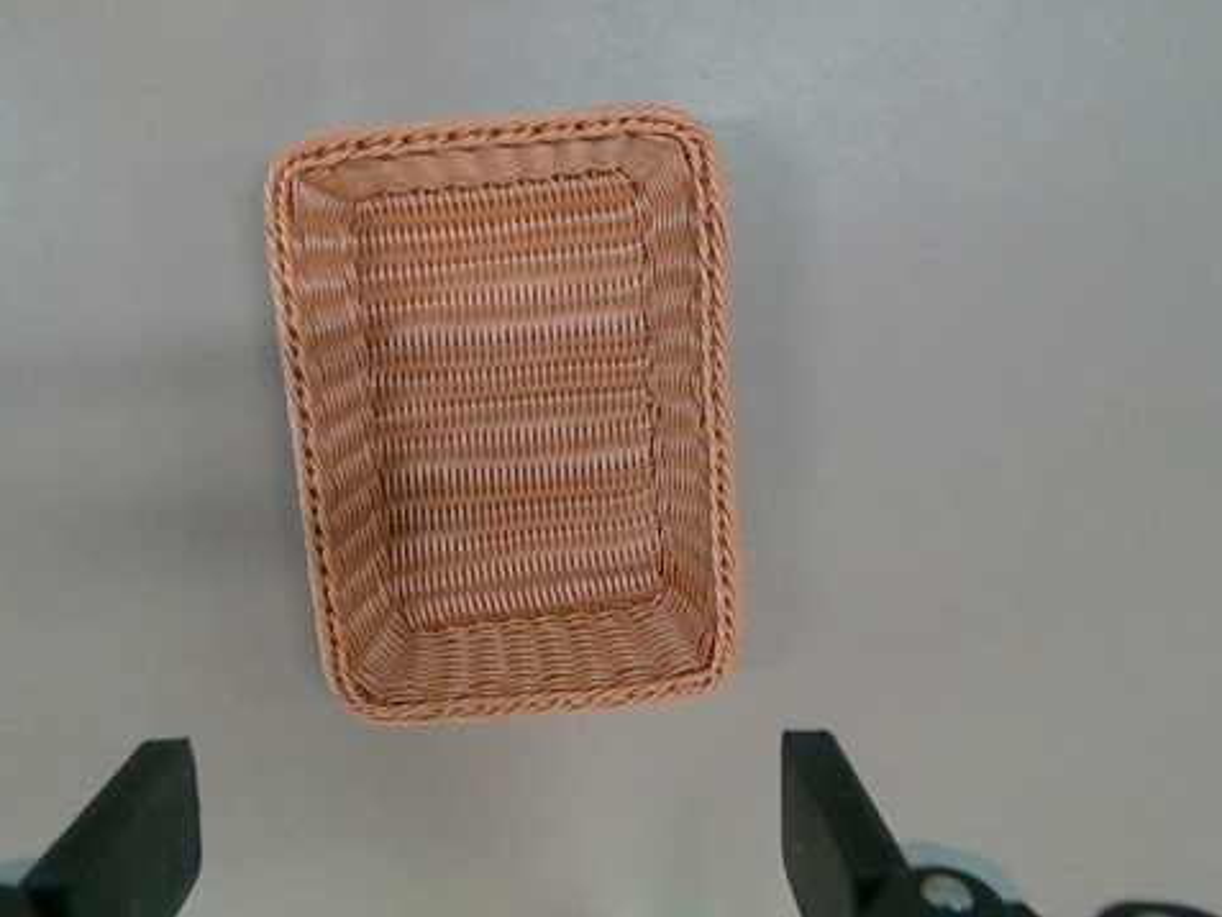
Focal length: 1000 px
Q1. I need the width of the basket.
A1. 24.2 cm

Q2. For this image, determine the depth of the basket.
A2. 59.0 cm

